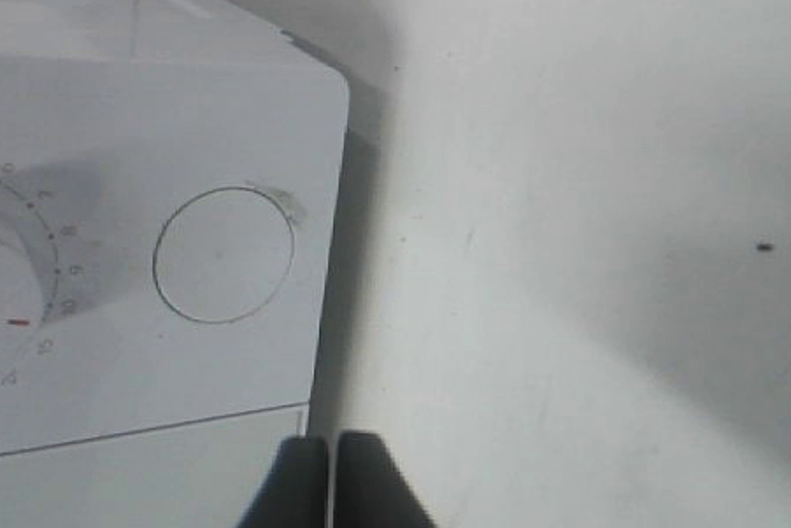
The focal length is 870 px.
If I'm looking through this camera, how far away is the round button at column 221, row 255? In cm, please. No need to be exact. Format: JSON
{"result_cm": 21}
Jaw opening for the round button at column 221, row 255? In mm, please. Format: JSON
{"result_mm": 34}
